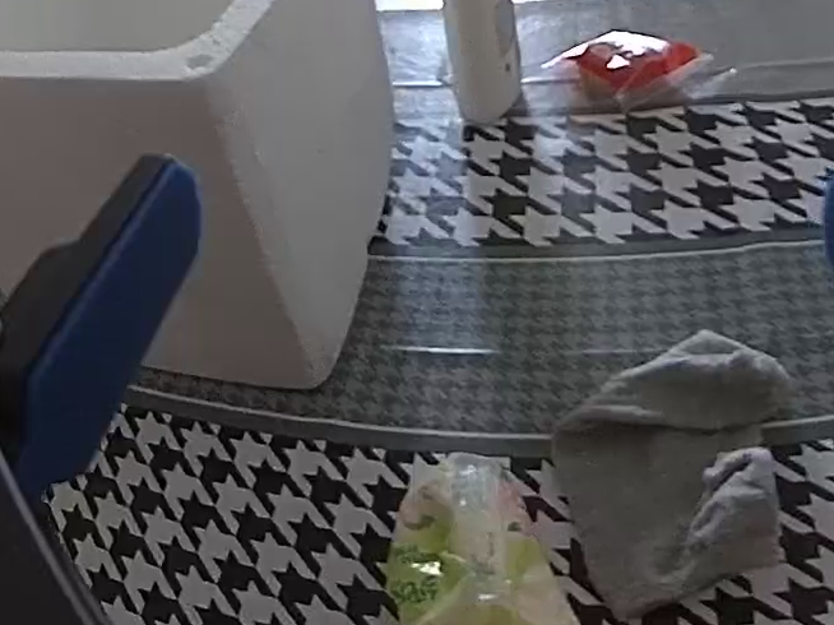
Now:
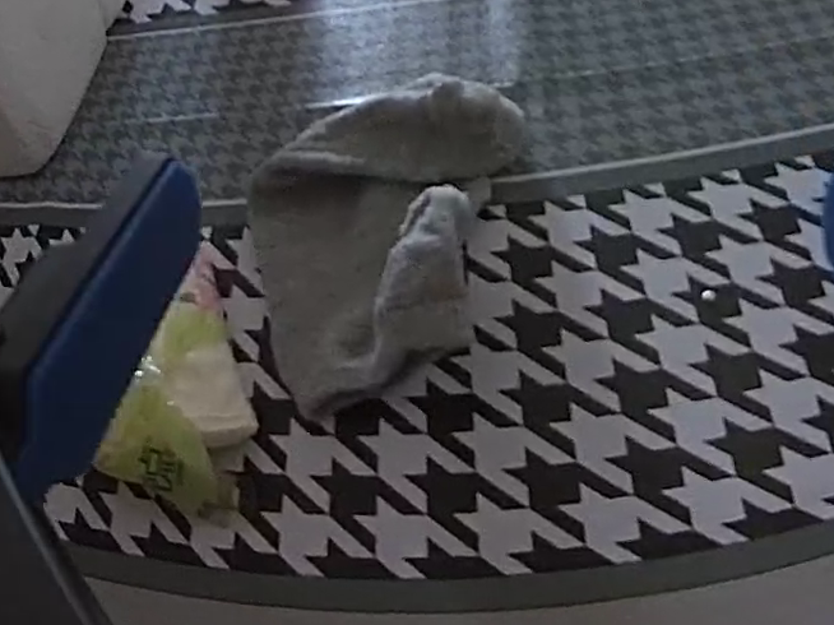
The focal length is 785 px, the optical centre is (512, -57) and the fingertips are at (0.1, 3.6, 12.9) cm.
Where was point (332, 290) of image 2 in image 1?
[636, 518]
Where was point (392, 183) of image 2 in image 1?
[682, 430]
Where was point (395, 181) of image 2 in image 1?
[686, 429]
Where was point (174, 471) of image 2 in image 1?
out of view
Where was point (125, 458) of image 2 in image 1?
out of view
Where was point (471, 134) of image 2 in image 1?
[753, 394]
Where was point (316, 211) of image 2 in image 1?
[614, 451]
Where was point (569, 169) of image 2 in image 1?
[820, 416]
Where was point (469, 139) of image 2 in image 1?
[751, 397]
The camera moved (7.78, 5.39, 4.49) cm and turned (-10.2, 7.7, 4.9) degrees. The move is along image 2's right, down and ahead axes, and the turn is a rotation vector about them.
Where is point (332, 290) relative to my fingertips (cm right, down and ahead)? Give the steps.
Match in image 1: (636, 518)
Lens distortion: too large to triangulate
Depth ~ 20.4 cm
Right of the camera ~ -5.1 cm
Down from the camera ~ 9.9 cm
From the fingertips = (right, down, depth) - fingertips = (-5.1, 9.9, 20.4) - (0.1, 3.6, 12.9) = (-5.2, 6.3, 7.5) cm
Would the fingertips close on that exact spot? no
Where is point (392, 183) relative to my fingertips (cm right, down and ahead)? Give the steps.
Match in image 1: (682, 430)
Lens distortion: too large to triangulate
Depth ~ 23.4 cm
Right of the camera ~ -3.7 cm
Down from the camera ~ 7.4 cm
From the fingertips = (right, down, depth) - fingertips = (-3.7, 7.4, 23.4) - (0.1, 3.6, 12.9) = (-3.8, 3.8, 10.5) cm
Would the fingertips close on that exact spot? no
